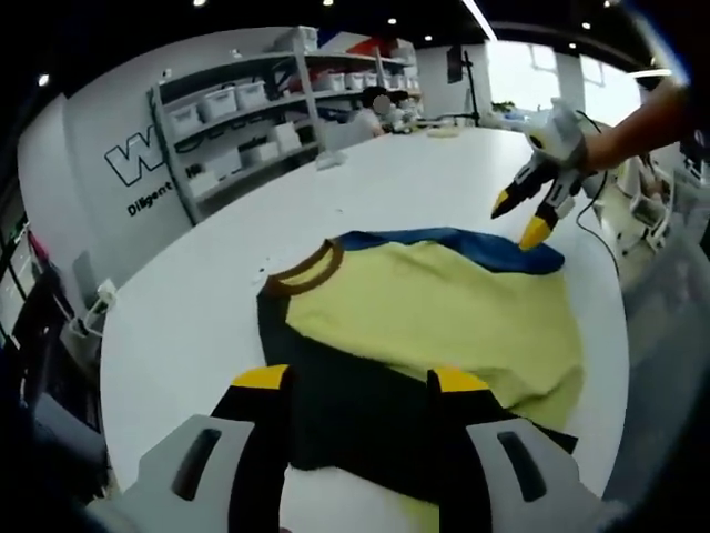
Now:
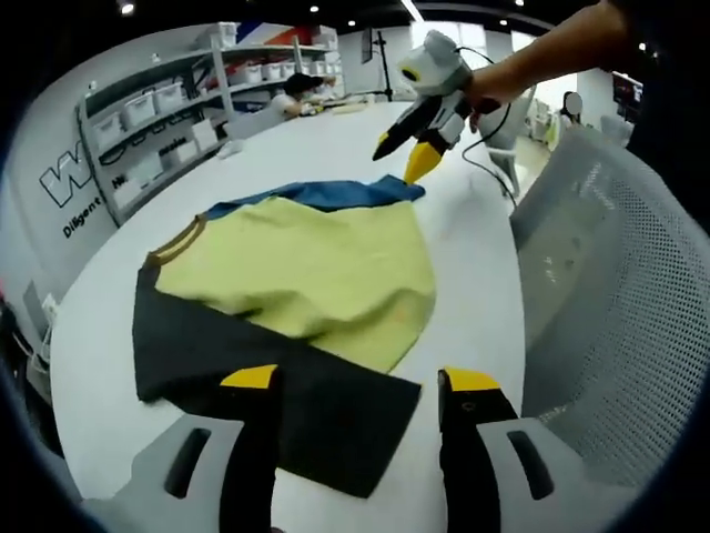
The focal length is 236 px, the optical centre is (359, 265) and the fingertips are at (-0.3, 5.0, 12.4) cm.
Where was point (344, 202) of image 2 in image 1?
[505, 264]
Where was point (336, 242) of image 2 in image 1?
[508, 310]
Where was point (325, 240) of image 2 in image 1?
[497, 306]
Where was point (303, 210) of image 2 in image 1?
[469, 266]
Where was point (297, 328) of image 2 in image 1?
[501, 400]
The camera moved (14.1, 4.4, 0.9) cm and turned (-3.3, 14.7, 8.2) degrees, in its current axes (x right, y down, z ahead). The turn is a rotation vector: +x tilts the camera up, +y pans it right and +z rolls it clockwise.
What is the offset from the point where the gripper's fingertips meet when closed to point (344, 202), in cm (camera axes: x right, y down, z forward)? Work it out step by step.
In image 1: (505, 264)
Lens distortion: too large to triangulate
Depth ≈ 31.7 cm
Right of the camera ≈ -2.1 cm
Down from the camera ≈ -8.7 cm
Offset = (right, down, depth) - fingertips = (-2.1, -8.7, 31.7) - (-0.3, 5.0, 12.4) = (-1.8, -13.7, 19.3) cm
Is that point where the fingertips would close? no
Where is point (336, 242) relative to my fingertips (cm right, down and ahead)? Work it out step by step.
In image 1: (508, 310)
Lens distortion: too large to triangulate
Depth ≈ 26.1 cm
Right of the camera = (x - centre x) * depth / focal length = (336 - 359) * 26.1 / 236 = -2.5 cm
Down from the camera = (y - centre y) * depth / focal length = (242 - 265) * 26.1 / 236 = -2.5 cm
Offset = (right, down, depth) - fingertips = (-2.5, -2.5, 26.1) - (-0.3, 5.0, 12.4) = (-2.2, -7.5, 13.7) cm
Is that point where the fingertips would close? no
